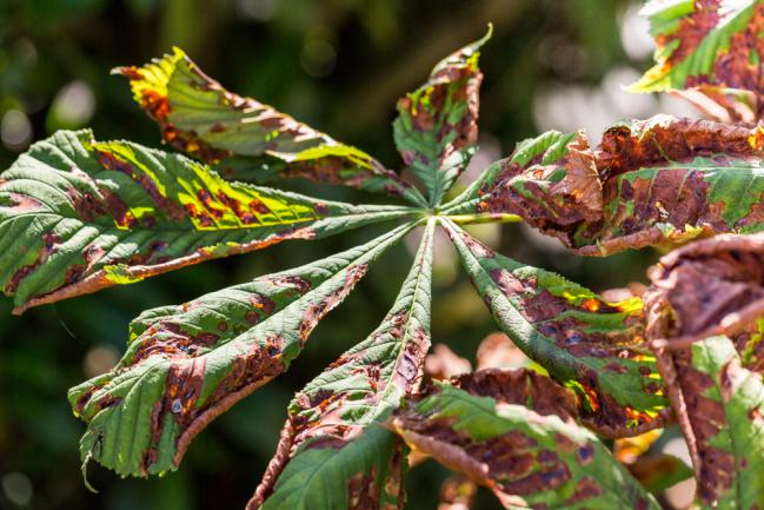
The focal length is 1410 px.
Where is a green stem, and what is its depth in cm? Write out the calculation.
Pixel: (483, 218)
Edges: (446, 217), (522, 218)
Size in the image = sqrt((522 - 446)^2 + (218 - 217)^2) = 76 px
Real size ≈ 3.1 cm
Depth = focal length * real size / size in the image = 1410 * 3.1 / 76 = 57.5 cm
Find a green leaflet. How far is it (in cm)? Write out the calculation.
Pixel: (207, 361)
Edges: (80, 448), (412, 224)
Size in the image = sqrt((412 - 80)^2 + (448 - 224)^2) = 400 px
Real size ≈ 14.7 cm
Depth = focal length * real size / size in the image = 1410 * 14.7 / 400 = 51.8 cm
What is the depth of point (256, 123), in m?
0.616
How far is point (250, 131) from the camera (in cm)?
61.4
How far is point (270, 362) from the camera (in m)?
0.521
